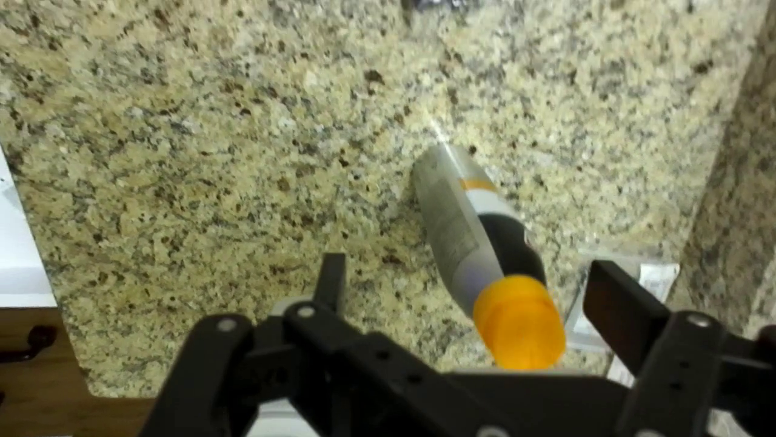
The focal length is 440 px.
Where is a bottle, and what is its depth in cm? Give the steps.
Pixel: (486, 257)
Edges: (441, 278), (528, 239)
Size in the image = sqrt((528 - 441)^2 + (278 - 239)^2) = 95 px
True size ≈ 4.6 cm
Distance from the camera = focal length * true size / size in the image = 440 * 4.6 / 95 = 21.3 cm
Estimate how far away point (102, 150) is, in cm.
32.8
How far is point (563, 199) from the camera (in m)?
0.360
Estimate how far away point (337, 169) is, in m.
0.342
